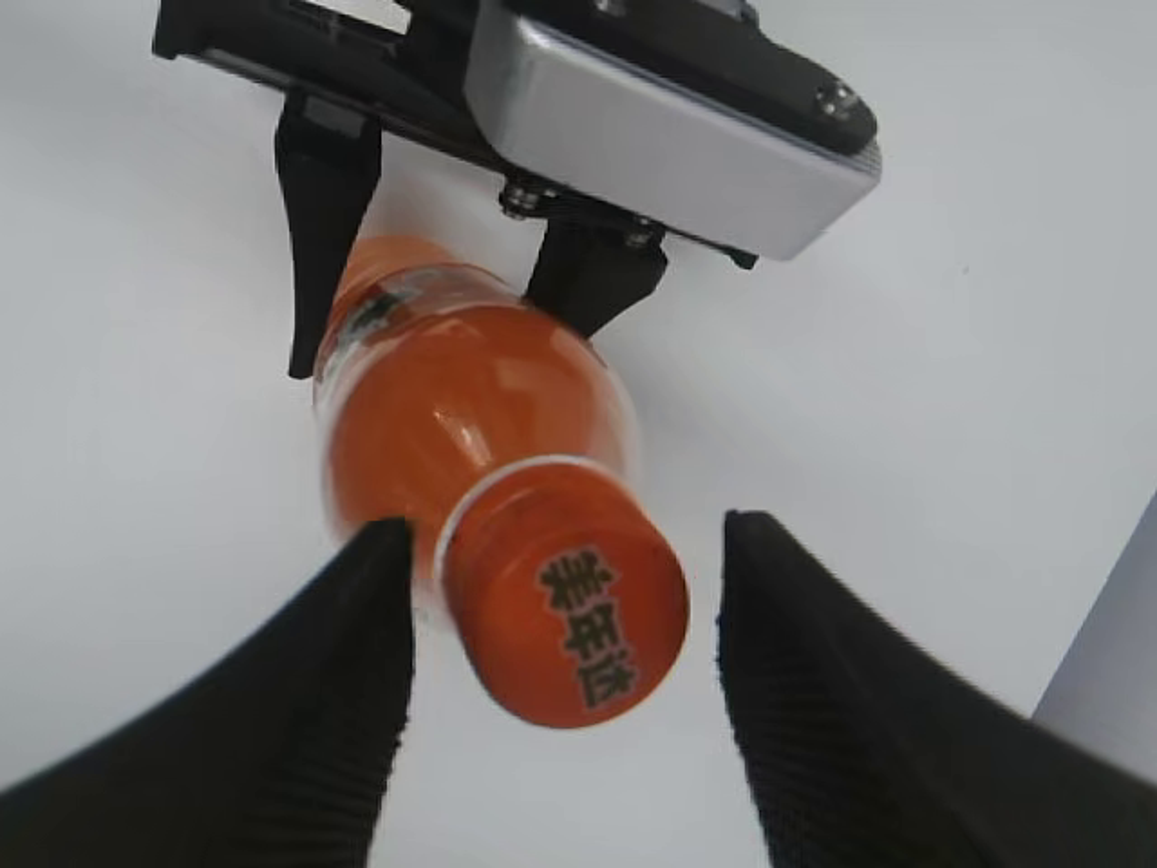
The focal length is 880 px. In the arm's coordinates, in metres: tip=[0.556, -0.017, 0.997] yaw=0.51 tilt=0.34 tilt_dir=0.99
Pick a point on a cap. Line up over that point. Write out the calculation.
Cap: at (570, 610)
Where the gripper would land: (573, 586)
Error right in the picture: about -0.003 m
Error up in the picture: about 0.002 m
Picture right, in the arm's axes = (cos(yaw), sin(yaw)) = (cos(0.51), sin(0.51)) = (0.873, 0.488)
Picture up, in the arm's axes = (-sin(yaw), cos(yaw)) = (-0.488, 0.873)
Move = error right * picture right + error up * picture up = -0.003 * (0.873, 0.488) + 0.002 * (-0.488, 0.873) = (-0.004, 0.000) m
Goal = tip + move = (0.556, -0.017) + (-0.004, 0.000) = (0.552, -0.017) m
Distance to move = sqrt((-0.004)^2 + 0.000^2) = 0.004 m
Lined up before the move (within 0.02 m)? 0.004 < 0.02, so yes
